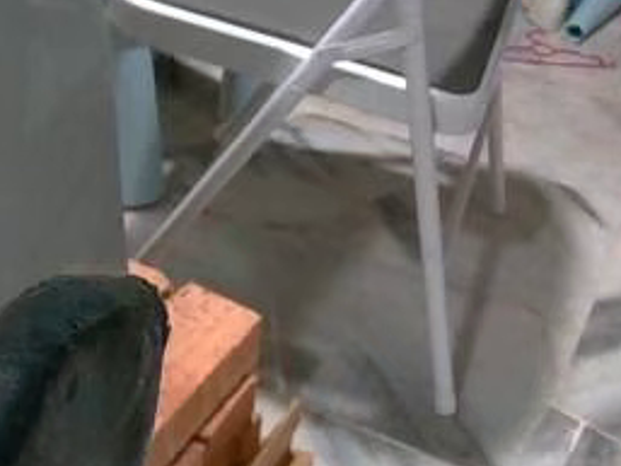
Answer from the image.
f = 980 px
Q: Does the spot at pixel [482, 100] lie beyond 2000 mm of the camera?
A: Nope.
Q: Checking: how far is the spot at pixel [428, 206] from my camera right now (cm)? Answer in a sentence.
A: In camera coordinates, the spot at pixel [428, 206] has a depth of 93.2 cm.
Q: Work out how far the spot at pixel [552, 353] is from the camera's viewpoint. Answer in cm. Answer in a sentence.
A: The camera sees the spot at pixel [552, 353] at a depth of 120.7 cm.
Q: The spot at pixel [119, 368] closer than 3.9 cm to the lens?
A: Nope.
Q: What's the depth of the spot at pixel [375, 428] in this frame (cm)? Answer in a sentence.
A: In this image, the depth of the spot at pixel [375, 428] is roughly 108.3 cm.
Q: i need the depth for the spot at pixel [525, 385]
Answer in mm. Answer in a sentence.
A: The distance between the lens and the spot at pixel [525, 385] is 1160 mm.
